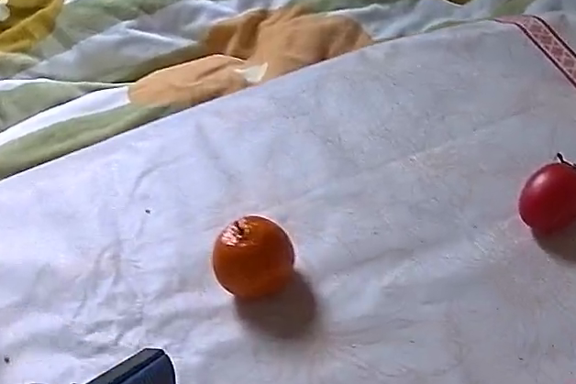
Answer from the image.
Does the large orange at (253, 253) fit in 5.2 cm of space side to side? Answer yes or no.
Yes
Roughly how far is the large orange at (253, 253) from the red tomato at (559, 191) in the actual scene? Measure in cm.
roughly 14.1 cm
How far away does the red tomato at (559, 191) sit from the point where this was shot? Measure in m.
Depth: 0.307 m.
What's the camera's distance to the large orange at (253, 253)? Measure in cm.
Close to 29.1 cm.
